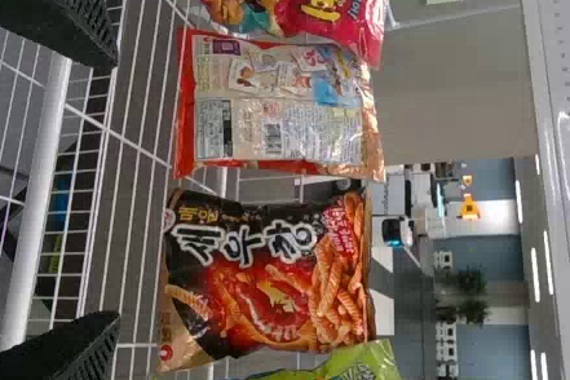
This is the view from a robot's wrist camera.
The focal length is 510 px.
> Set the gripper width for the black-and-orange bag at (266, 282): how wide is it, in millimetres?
132 mm
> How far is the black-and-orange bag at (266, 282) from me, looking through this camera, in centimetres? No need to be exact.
45 cm
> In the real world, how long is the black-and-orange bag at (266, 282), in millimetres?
189 mm
